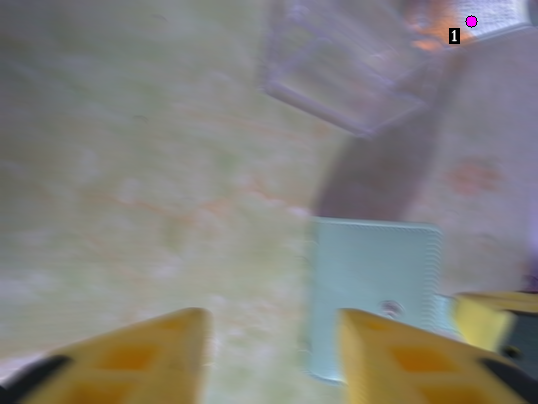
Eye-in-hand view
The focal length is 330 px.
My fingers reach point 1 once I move 14 centimeters to the right, 7 centimeters up and 21 centimeters forward.
